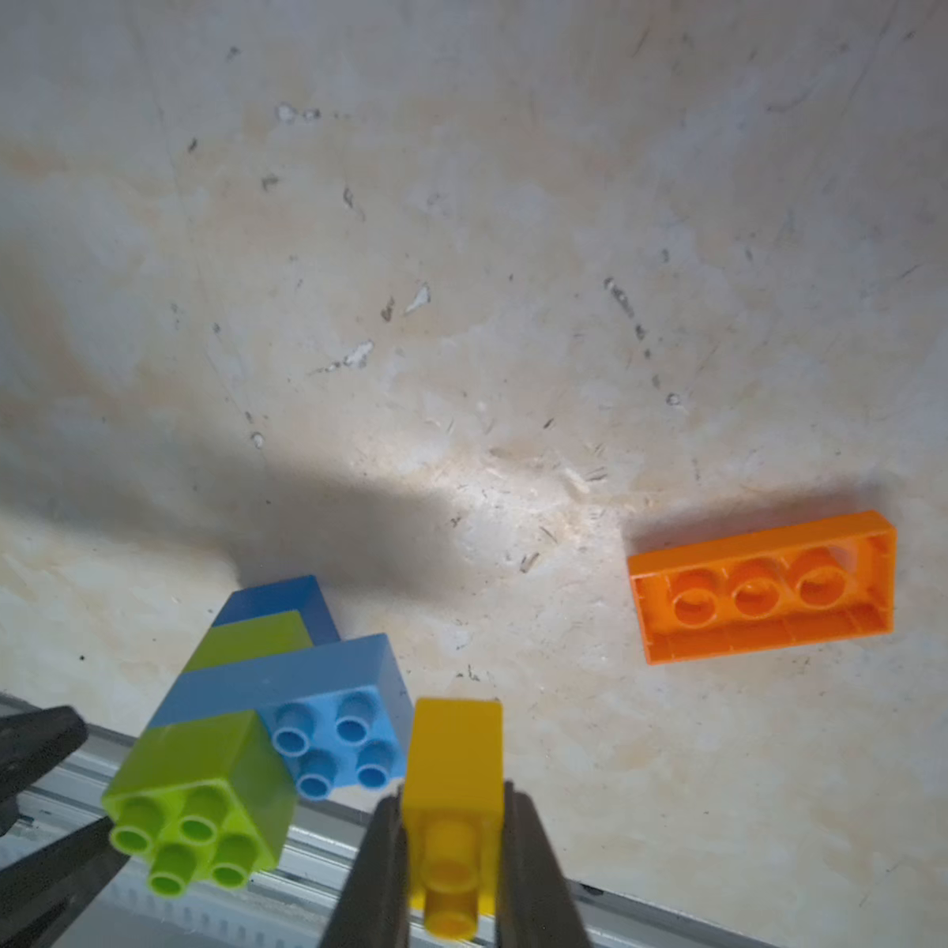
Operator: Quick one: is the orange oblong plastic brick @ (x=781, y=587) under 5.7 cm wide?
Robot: yep
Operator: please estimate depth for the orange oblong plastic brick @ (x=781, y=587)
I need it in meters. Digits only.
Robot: 0.146
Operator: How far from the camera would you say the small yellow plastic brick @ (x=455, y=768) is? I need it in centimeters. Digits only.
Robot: 8.3
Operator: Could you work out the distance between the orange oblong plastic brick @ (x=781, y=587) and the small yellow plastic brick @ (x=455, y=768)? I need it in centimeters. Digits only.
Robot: 11.0
